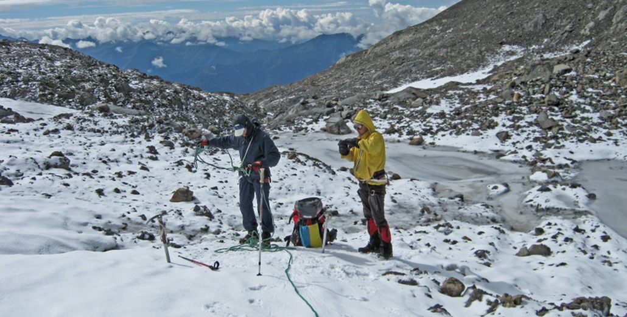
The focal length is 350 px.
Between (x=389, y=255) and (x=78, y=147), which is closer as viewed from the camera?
(x=389, y=255)

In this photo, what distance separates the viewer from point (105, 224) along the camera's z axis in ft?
19.1

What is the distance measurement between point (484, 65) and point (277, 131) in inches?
796

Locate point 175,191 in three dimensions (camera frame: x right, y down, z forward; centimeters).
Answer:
(-303, 72, 777)

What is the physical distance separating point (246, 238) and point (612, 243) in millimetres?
6556

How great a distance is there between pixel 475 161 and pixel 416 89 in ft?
33.1

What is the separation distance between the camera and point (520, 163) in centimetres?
1188

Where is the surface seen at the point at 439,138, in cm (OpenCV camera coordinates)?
(531, -84, 1491)

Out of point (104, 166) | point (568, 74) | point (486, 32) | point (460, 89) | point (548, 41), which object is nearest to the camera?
point (104, 166)

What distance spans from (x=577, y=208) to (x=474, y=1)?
157 feet

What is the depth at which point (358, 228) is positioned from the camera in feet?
24.3

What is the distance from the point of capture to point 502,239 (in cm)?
680

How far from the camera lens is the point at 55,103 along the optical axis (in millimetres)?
14922

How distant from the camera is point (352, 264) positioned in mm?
5012

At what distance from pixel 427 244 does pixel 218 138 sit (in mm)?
4057

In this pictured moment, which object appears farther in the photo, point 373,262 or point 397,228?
point 397,228

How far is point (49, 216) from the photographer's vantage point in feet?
17.7

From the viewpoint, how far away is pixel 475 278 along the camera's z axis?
500cm

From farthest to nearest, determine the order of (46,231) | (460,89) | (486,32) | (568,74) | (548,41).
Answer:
(486,32)
(548,41)
(460,89)
(568,74)
(46,231)

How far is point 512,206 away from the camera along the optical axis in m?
8.88

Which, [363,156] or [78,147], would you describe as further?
[78,147]

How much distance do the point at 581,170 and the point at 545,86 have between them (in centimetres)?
706

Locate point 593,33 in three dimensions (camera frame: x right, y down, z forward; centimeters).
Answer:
(2190, -973, 2759)
